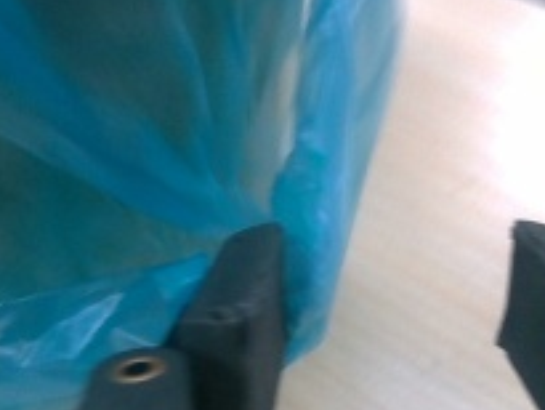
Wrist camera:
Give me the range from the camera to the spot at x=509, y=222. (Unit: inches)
11 in.
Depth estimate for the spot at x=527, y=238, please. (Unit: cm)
9 cm.
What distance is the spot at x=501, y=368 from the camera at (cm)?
23 cm.
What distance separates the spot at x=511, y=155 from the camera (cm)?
30 cm.
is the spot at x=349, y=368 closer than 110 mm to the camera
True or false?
False.
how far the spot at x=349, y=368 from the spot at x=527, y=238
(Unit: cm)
16 cm.
